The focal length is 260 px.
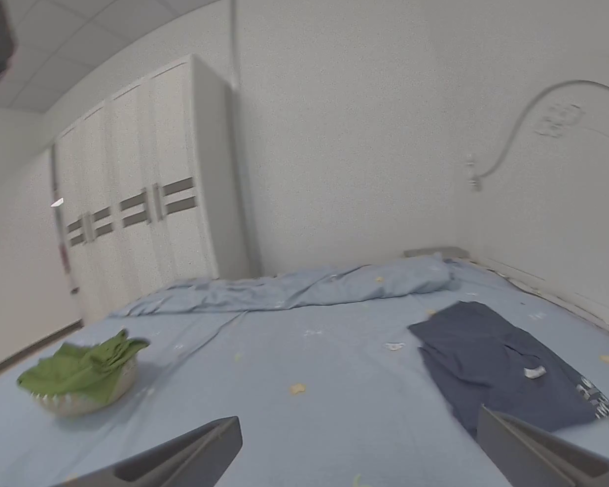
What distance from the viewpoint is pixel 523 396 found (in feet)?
0.76

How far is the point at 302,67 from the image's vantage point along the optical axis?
6.026ft

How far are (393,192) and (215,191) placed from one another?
1217mm

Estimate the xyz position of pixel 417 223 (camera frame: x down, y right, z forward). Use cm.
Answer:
(-16.9, 80.9, 175.1)

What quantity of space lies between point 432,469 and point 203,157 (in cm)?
178.9

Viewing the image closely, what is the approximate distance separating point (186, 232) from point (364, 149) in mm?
1322

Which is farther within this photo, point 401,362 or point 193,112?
point 193,112

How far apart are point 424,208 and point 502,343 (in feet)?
4.95

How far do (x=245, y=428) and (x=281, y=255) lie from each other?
67.56 inches

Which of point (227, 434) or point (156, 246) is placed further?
point (156, 246)

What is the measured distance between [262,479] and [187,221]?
5.239ft

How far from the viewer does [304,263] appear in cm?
196.7

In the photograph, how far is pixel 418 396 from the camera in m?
0.32

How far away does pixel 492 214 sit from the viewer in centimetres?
96.5

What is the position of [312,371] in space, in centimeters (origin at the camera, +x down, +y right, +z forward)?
(24.7, 1.1, 45.9)

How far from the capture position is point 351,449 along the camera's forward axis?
9.91 inches

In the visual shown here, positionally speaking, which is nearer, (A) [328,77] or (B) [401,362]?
(B) [401,362]

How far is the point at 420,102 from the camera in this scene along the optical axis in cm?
166.7

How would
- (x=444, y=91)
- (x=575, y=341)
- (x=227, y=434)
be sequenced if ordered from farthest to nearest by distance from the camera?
(x=444, y=91), (x=575, y=341), (x=227, y=434)

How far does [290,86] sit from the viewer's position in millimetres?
1874

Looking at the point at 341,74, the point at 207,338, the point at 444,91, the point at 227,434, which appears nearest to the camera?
the point at 227,434

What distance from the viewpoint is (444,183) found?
66.28 inches

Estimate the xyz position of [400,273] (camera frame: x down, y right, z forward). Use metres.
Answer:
(0.104, 0.352, 0.892)
